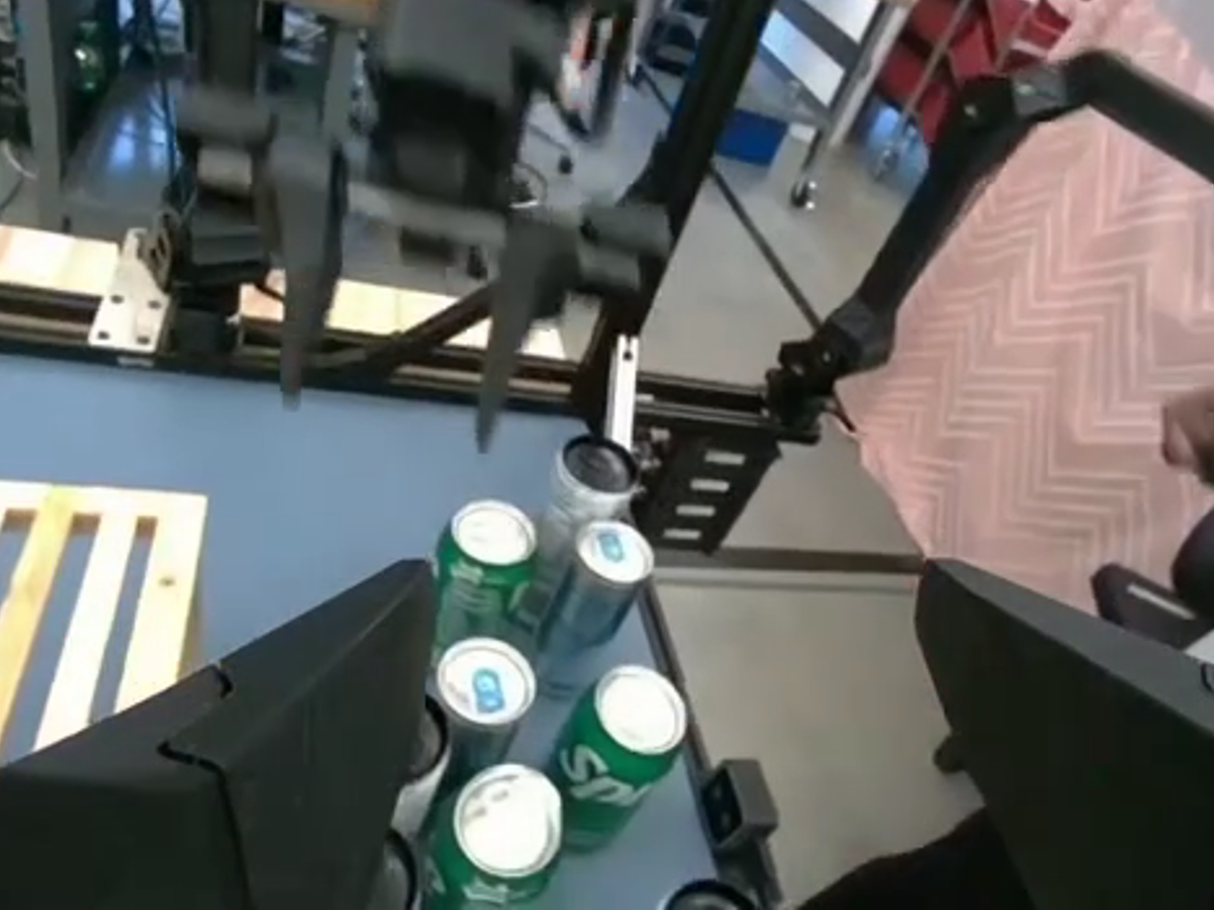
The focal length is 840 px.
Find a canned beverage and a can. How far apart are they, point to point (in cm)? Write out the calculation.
Canned beverage: pixel (629, 719), depth ~ 47.1 cm
Can: pixel (496, 841), depth ~ 39.7 cm
Offset in the image plane ~ 7.4 cm
Depth offset = 47.1 - 39.7 = 7.4 cm
Total distance = sqrt(offset in the image plane**2 + depth offset**2) = sqrt(7.4**2 + 7.4**2) = 10.5 cm
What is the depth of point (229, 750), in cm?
6.0
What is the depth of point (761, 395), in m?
0.969
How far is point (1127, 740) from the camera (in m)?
0.070
